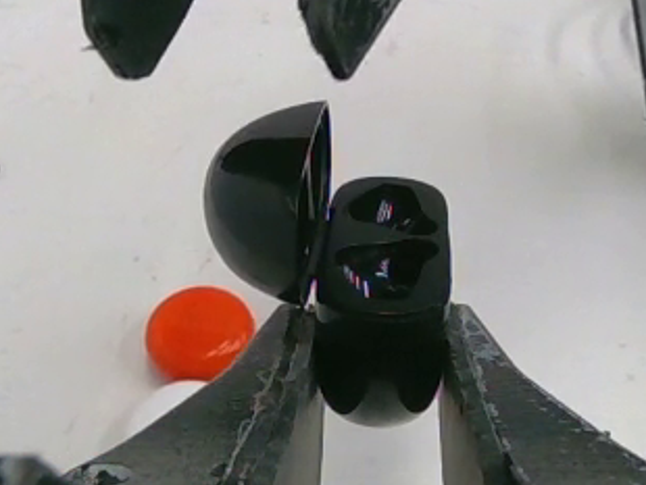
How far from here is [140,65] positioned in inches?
5.61

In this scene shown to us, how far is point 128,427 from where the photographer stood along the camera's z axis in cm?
34.8

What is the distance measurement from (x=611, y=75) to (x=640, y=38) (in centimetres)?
5.6

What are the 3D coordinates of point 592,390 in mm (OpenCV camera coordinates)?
(123, 67, 364)

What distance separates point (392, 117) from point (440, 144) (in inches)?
1.49

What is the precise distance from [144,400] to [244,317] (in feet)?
0.186

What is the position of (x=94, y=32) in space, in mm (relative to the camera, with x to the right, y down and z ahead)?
(-37, -34, 134)

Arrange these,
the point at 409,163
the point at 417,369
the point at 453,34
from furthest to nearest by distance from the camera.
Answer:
the point at 453,34, the point at 409,163, the point at 417,369

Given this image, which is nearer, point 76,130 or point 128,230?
point 128,230

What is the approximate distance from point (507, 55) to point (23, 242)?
32.5cm

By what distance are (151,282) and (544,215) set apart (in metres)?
0.211

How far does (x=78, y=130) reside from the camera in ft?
1.632

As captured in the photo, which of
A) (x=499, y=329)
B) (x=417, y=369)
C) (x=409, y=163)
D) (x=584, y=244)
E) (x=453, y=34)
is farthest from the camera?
(x=453, y=34)

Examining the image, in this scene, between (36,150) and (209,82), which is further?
(209,82)

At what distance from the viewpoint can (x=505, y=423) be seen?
0.294ft

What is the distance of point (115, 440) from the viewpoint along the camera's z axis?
355 millimetres

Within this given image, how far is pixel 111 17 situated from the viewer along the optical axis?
0.135 m

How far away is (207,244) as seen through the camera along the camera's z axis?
431mm

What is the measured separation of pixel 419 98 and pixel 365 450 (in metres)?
0.246

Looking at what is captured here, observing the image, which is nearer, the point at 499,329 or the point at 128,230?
the point at 499,329

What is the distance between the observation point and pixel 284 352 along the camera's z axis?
0.384ft

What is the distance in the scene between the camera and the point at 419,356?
0.124 meters

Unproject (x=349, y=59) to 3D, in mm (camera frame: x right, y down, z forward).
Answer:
(4, -27, 121)
